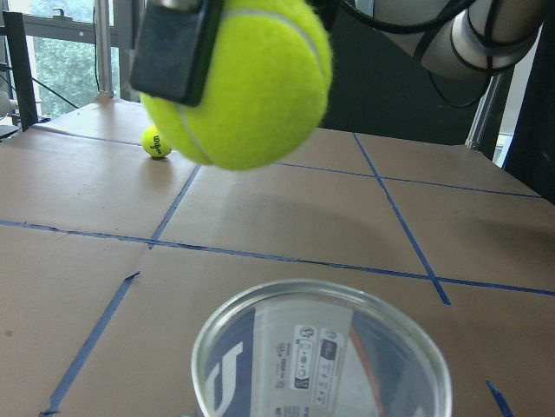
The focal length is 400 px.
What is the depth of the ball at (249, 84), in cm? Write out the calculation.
True span ~ 4.1 cm
Endpoints: (212, 51), (308, 137)
Span in the image = sqrt((308 - 212)**2 + (137 - 51)**2) = 129 px
Depth = focal length * true span / span in the image = 400 * 4.1 / 129 = 12.7 cm
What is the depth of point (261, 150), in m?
0.134
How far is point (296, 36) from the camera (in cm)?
12.1
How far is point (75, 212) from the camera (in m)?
0.610
